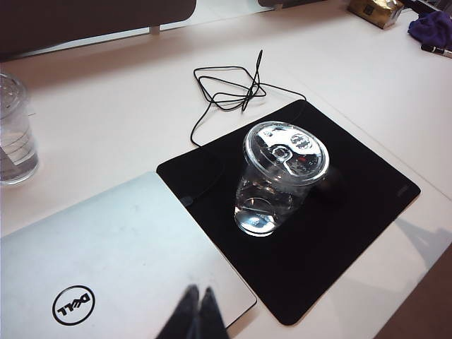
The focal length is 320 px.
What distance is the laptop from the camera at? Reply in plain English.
Looking through the camera, the laptop is about 366 millimetres away.
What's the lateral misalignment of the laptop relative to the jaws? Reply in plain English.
To be in line with the laptop, the fingertips should slide 138 millimetres left.
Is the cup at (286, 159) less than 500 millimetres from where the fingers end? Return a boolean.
true
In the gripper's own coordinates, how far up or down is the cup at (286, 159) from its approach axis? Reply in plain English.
The TCP, moving up or down in the gripper's frame to center on the cup at (286, 159), needs to go 77 millimetres down.
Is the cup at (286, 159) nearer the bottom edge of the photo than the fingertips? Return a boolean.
False.
